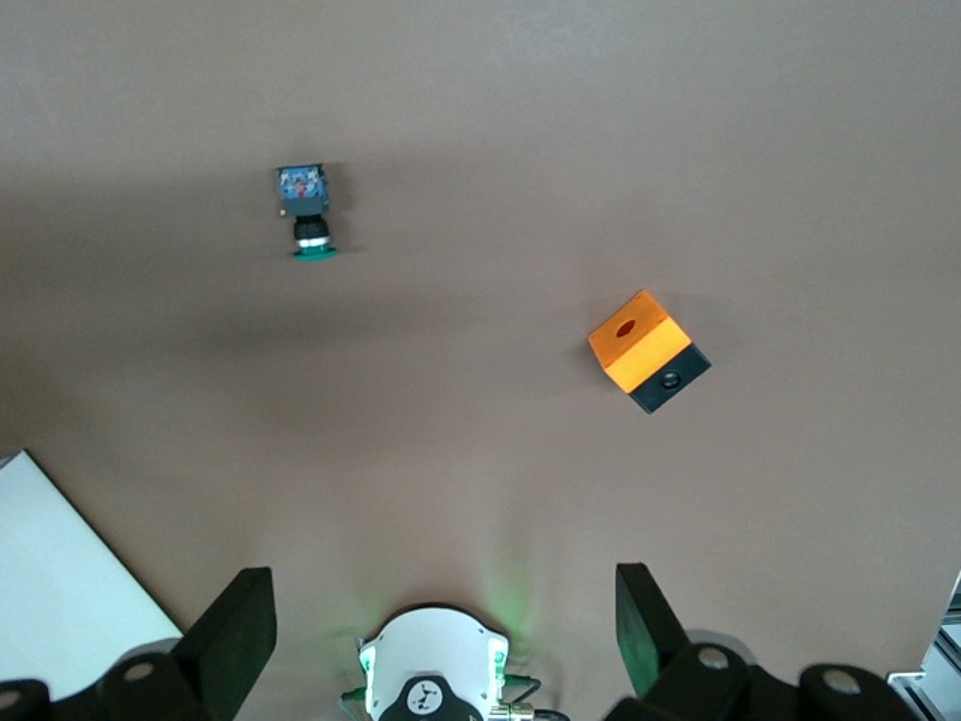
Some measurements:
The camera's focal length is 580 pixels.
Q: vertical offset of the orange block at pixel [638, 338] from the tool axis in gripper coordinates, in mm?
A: 41 up
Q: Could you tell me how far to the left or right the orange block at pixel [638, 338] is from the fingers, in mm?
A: 147 to the right
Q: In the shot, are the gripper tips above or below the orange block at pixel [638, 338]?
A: below
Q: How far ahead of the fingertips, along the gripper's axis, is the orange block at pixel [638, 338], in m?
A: 0.342
